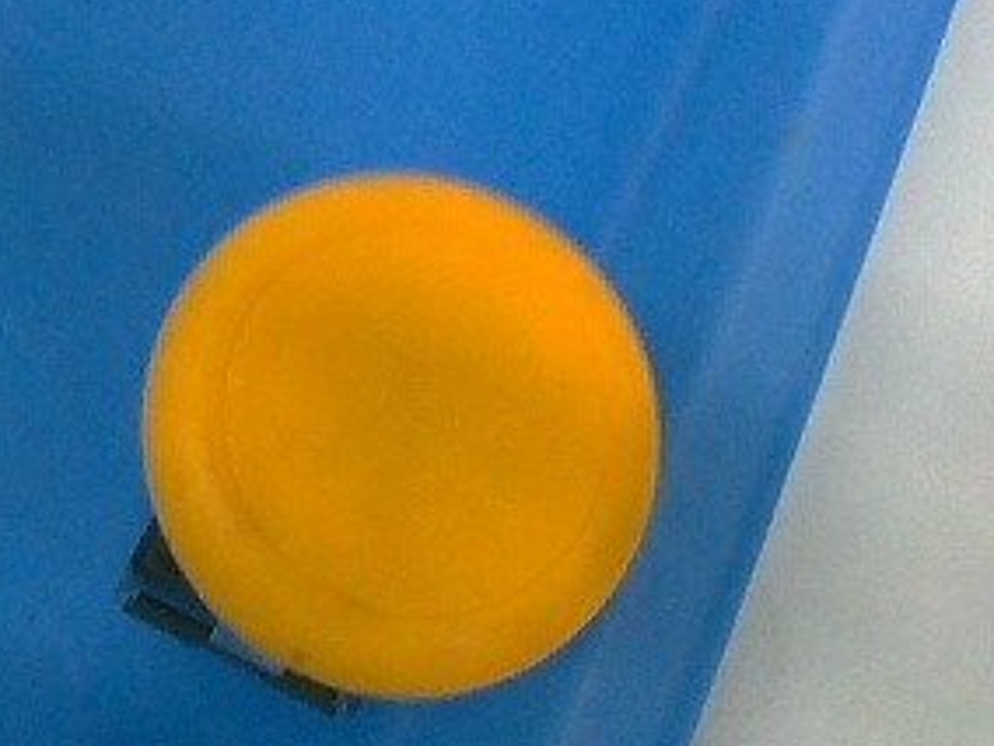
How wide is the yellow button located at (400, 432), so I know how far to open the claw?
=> About 3.8cm
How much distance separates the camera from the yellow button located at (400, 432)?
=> About 10.1cm
